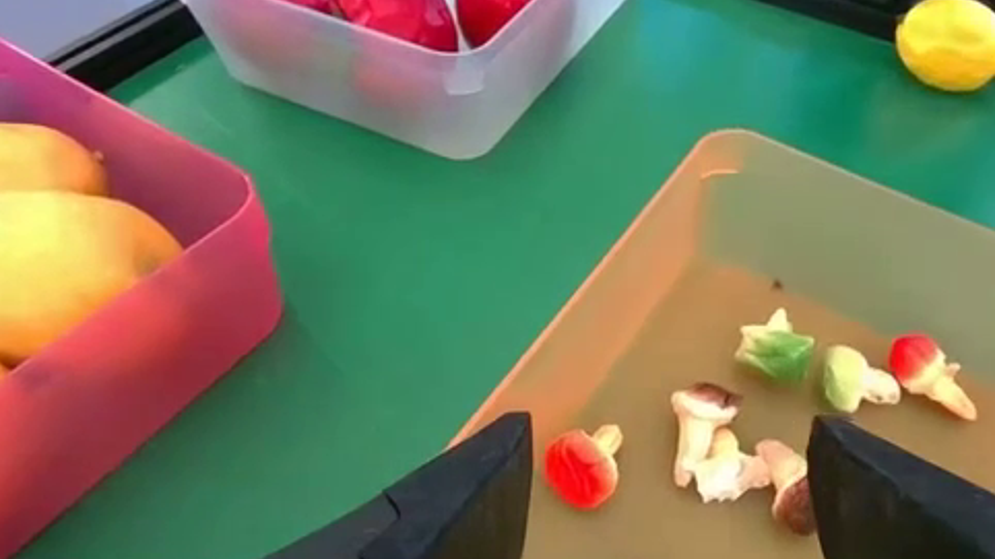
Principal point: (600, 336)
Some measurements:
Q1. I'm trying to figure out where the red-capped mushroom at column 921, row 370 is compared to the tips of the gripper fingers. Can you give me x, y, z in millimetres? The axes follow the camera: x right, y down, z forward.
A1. (121, -5, 161)

